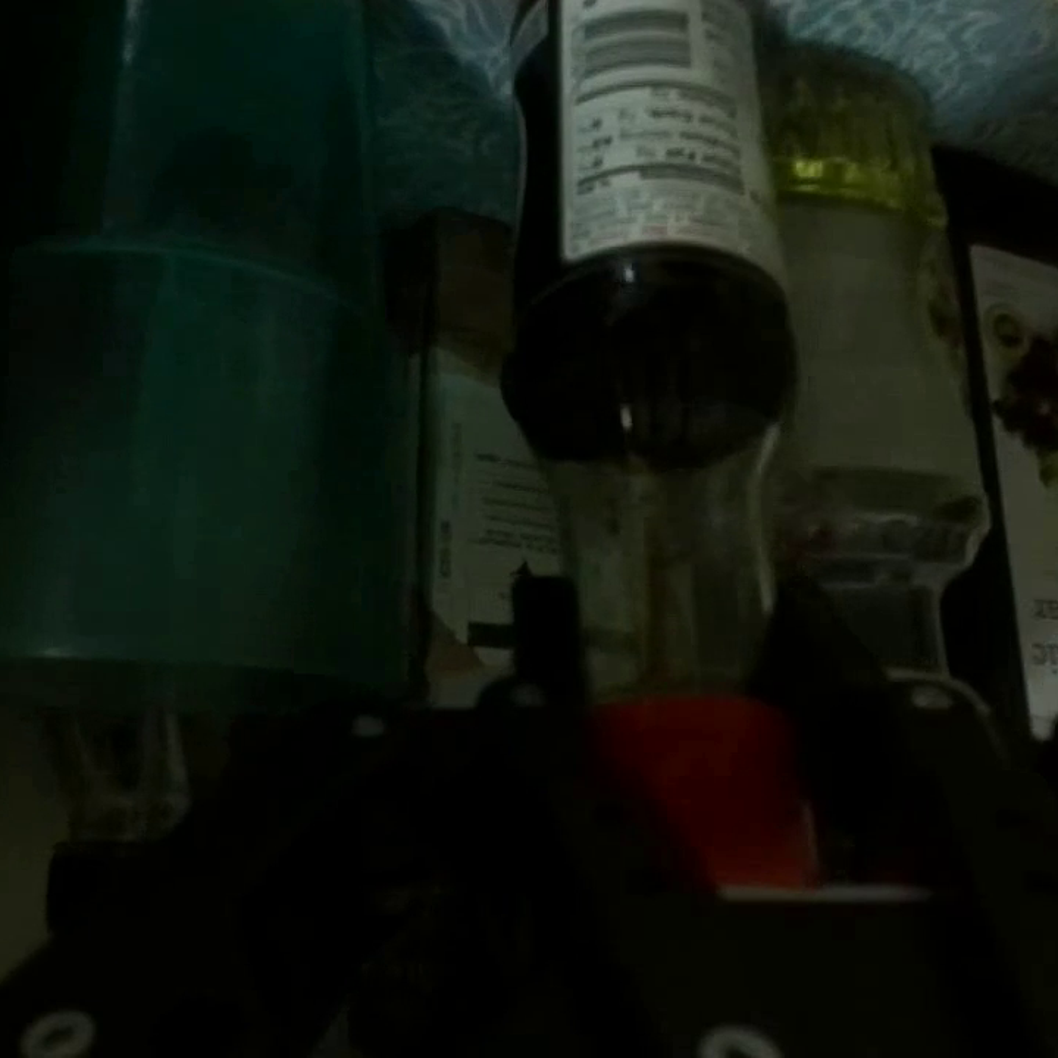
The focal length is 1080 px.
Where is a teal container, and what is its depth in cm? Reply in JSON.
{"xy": [165, 482], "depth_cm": 14.7}
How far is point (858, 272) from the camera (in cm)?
20.9
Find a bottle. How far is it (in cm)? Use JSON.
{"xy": [648, 369], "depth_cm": 16.6}
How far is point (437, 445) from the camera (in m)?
0.232
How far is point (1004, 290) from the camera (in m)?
0.249
